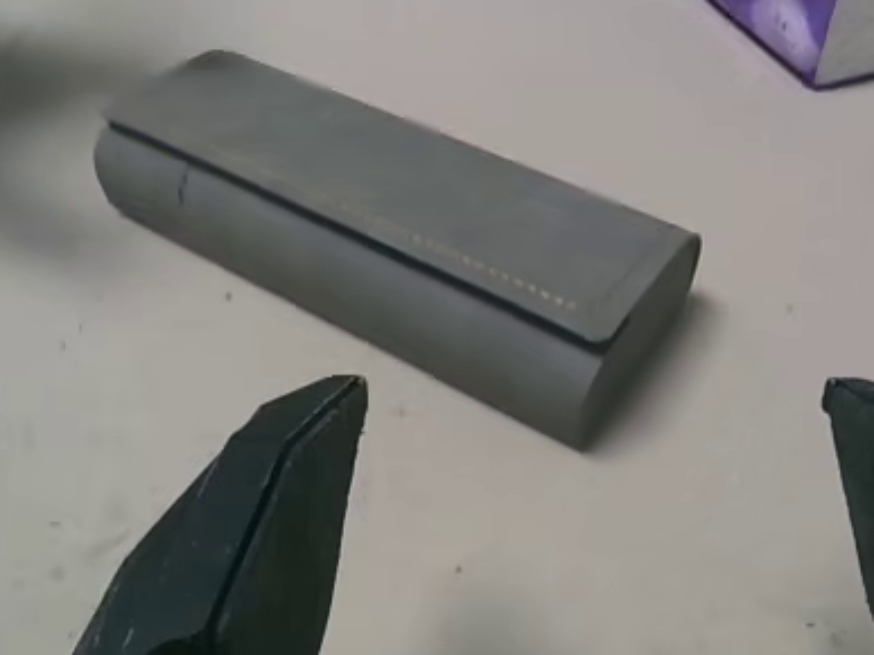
<question>Would a 9.2 cm slot accommodate the case widthwise? Return a boolean.</question>
<answer>True</answer>
<question>What depth would a depth sensor at the camera report for the case? Report lengths in cm.</question>
<answer>20.5</answer>
